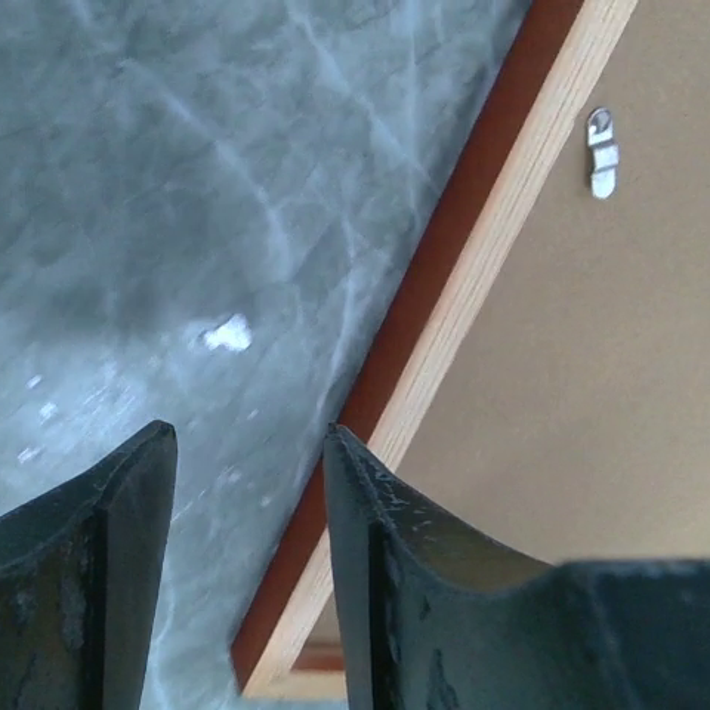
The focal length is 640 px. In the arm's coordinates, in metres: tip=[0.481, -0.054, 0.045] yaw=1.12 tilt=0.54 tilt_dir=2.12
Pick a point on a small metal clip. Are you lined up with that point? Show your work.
Small metal clip: pixel (604, 148)
Where the gripper would land: (215, 374)
Error right in the picture: about 0.111 m
Error up in the picture: about 0.058 m
Picture right, in the arm's axes = (cos(yaw), sin(yaw)) = (cos(1.12), sin(1.12)) = (0.436, 0.900)
Picture up, in the arm's axes = (-sin(yaw), cos(yaw)) = (-0.900, 0.436)
Move = error right * picture right + error up * picture up = 0.111 * (0.436, 0.900) + 0.058 * (-0.900, 0.436) = (-0.004, 0.125) m
Target = tip + move = (0.481, -0.054) + (-0.004, 0.125) = (0.477, 0.071) m
Distance to move = sqrt((-0.004)^2 + 0.125^2) = 0.125 m
Lined up (within 0.02 m)? 0.125 >= 0.02, so no
